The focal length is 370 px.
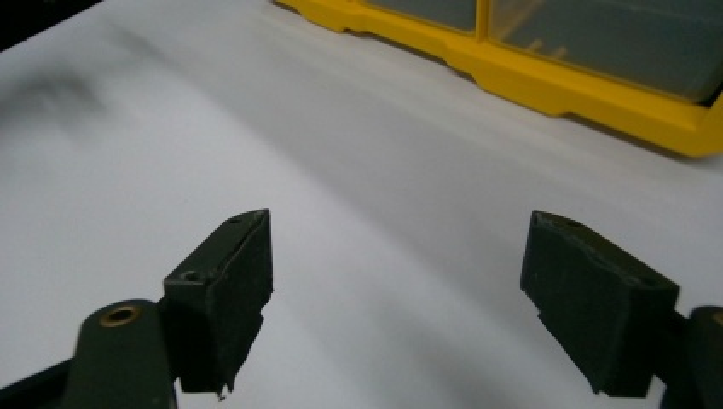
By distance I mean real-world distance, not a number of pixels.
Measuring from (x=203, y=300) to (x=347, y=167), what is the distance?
6.41 inches

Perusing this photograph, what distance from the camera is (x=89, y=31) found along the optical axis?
44.6cm

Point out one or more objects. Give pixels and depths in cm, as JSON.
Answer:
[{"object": "case", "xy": [587, 84], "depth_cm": 19.5}]

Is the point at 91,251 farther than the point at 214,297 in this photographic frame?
Yes

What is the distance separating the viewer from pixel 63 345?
7.72 inches

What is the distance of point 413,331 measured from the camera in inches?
6.25

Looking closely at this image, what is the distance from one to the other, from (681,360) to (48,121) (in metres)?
0.46

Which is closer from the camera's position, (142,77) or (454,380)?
(454,380)

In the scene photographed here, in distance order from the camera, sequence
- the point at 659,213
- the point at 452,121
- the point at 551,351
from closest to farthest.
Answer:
the point at 551,351 → the point at 659,213 → the point at 452,121

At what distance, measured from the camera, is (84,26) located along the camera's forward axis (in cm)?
46.0

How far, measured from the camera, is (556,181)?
184 millimetres

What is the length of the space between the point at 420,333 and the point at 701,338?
0.11m

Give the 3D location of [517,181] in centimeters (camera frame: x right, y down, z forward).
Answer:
(8.0, -1.2, 18.9)

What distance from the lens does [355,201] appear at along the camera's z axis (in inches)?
8.10

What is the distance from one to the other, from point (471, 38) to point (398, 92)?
5.6cm

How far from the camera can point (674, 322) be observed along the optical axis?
67mm

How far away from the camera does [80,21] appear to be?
1.554ft

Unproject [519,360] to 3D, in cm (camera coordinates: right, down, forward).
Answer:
(6.1, 6.1, 14.3)
